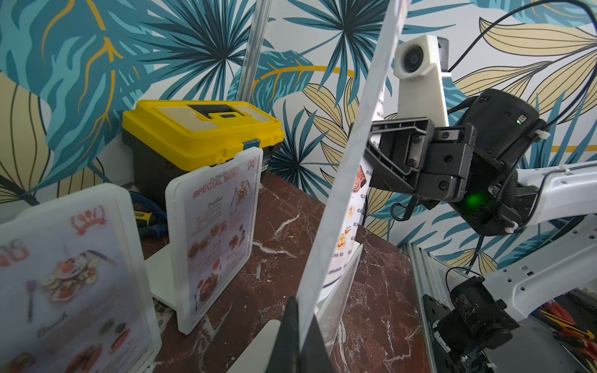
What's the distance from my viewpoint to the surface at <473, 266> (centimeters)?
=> 69.0 cm.
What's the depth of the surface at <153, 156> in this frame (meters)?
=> 0.373 m.
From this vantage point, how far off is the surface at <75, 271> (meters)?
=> 0.155 m.
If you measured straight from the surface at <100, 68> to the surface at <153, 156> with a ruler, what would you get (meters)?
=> 0.165 m.
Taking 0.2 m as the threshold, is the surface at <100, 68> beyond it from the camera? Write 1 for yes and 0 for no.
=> 1
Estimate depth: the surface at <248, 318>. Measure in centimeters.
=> 33.8 cm.
